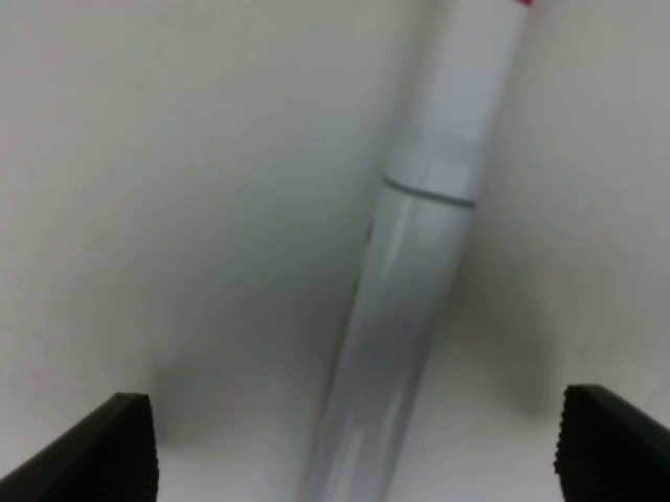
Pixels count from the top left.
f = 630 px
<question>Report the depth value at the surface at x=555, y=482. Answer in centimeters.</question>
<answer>Looking through the camera, the surface at x=555, y=482 is about 15.4 centimeters away.</answer>
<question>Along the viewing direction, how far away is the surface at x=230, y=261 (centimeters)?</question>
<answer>In camera coordinates, the surface at x=230, y=261 has a depth of 14.1 centimeters.</answer>
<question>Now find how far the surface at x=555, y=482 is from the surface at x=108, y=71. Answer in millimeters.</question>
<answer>The distance from the surface at x=108, y=71 to the surface at x=555, y=482 is 137 millimeters.</answer>
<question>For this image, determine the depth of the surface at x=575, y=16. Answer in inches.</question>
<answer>Seen from the camera, the surface at x=575, y=16 lies at a depth of 5.1 inches.</answer>
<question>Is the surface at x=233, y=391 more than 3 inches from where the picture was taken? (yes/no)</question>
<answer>Yes.</answer>
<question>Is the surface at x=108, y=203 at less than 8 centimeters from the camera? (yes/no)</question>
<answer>No.</answer>
